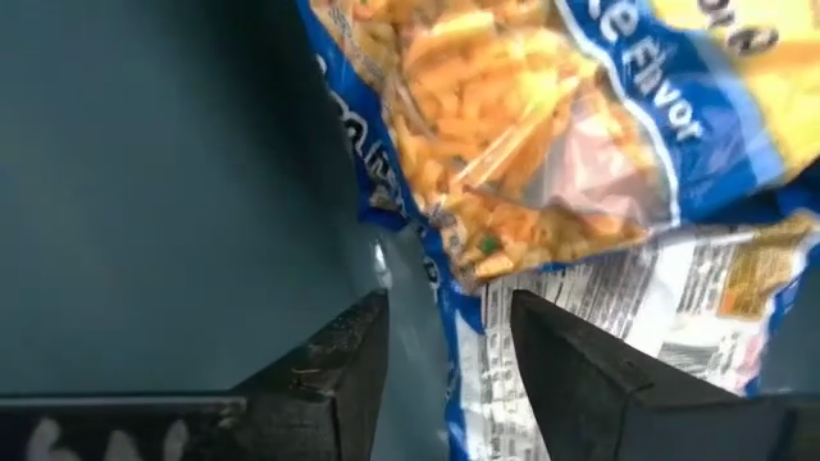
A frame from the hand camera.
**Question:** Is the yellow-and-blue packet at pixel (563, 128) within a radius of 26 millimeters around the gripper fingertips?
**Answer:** Nope

